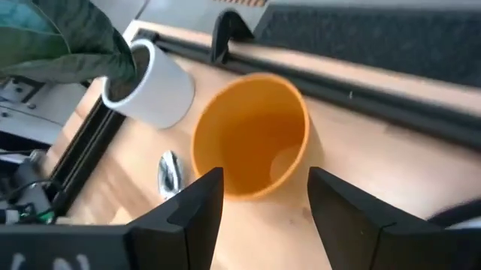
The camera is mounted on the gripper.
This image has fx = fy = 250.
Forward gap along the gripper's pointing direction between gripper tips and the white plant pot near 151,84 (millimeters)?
189 mm
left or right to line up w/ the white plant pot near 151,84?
left
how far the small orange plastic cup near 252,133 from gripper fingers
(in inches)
3.7 in
